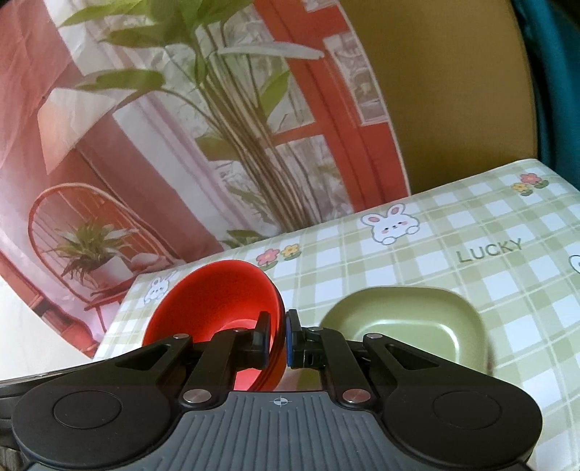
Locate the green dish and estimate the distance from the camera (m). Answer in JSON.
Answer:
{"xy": [409, 319], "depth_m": 0.232}

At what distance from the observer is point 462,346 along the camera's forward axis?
0.607ft

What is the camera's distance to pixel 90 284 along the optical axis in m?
0.66

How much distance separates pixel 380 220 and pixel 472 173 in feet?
0.76

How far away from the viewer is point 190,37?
0.28m

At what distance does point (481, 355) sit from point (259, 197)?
41.7cm

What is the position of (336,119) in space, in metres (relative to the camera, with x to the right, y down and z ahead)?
(0.087, -0.201, 0.368)

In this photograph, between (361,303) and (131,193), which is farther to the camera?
(131,193)

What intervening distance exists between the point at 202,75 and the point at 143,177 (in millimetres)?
220

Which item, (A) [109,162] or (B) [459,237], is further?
(A) [109,162]

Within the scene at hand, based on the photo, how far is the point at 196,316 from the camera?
0.19 meters

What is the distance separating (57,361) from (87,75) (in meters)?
1.08

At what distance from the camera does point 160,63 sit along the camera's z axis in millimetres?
306

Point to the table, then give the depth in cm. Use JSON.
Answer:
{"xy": [452, 275], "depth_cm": 25.8}

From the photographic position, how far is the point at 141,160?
0.42 meters

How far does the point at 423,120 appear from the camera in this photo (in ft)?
1.18

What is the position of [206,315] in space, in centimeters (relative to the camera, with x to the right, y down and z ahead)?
(-5.4, 4.7, 19.6)

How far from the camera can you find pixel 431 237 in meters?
0.31

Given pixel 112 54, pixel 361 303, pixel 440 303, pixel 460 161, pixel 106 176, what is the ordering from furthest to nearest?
pixel 106 176
pixel 460 161
pixel 112 54
pixel 361 303
pixel 440 303
